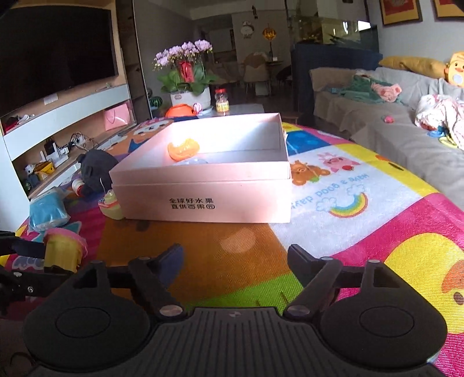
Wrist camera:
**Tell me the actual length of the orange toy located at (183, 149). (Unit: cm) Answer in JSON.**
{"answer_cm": 5.6}

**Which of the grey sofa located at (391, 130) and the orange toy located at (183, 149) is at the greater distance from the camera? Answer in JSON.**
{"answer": "grey sofa"}

